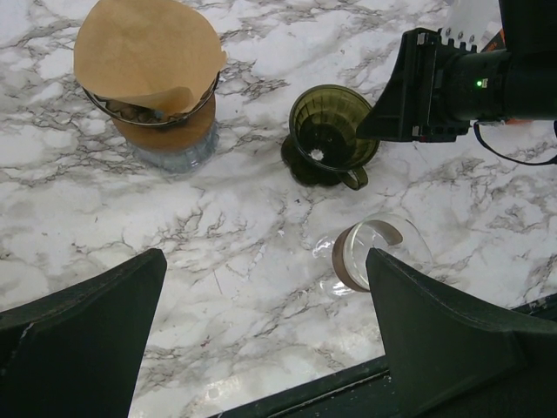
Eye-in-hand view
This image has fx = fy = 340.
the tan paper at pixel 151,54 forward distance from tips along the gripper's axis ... 19.1 centimetres
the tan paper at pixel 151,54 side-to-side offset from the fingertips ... 9.7 centimetres left
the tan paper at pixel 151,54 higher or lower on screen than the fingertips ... higher
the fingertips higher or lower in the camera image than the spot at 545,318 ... higher
